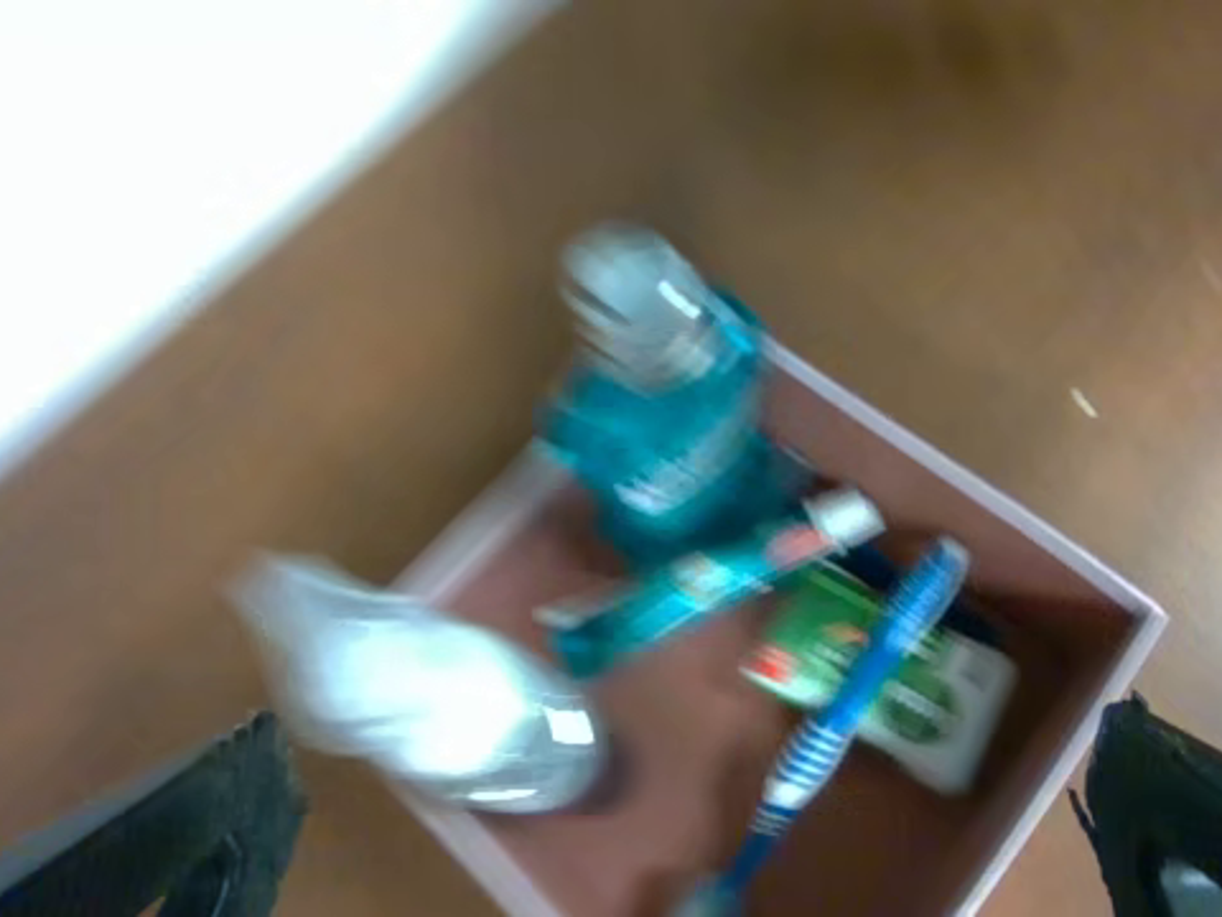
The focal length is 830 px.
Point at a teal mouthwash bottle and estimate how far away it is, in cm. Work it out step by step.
Position in the image: (686, 475)
Opposite edges: (543, 422), (763, 350)
Size in pixels = √((763 − 543)² + (422 − 350)²) = 231 px
Actual size ≈ 7.5 cm
Depth = focal length × actual size ÷ size in pixels = 830 × 7.5 ÷ 231 = 26.9 cm
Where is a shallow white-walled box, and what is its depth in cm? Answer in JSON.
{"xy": [889, 852], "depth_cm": 31.5}
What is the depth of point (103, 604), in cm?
39.2
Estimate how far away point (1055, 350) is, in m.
0.40
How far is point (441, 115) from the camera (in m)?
0.50
